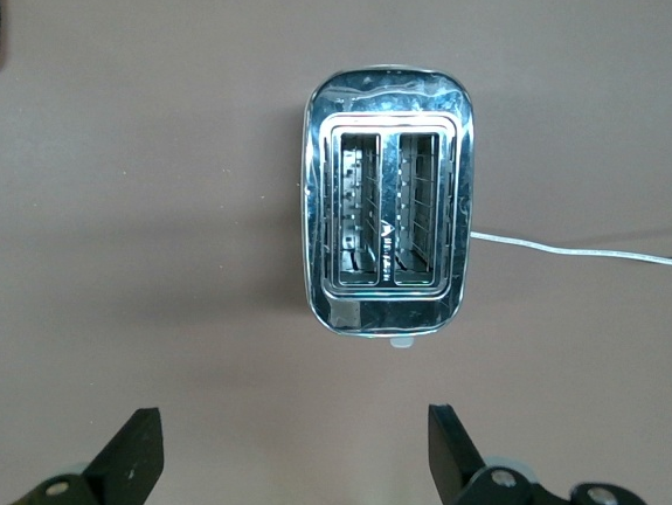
Q1. Using depth, how far is the spot at pixel (303,63) from the spot at pixel (435,403)? No need to be exact.
A1. approx. 0.49 m

Q2. Using depth, how far is the spot at pixel (214,340) from the spot at pixel (469,471)? No need to be exact.
A2. approx. 0.55 m

Q3. Using depth, how far is the spot at pixel (296,452) from the spot at pixel (234,133)? No need to be exact.
A3. approx. 0.46 m

Q4. Depth reading at the spot at pixel (296,452)? No need to be exact.
A4. approx. 0.66 m

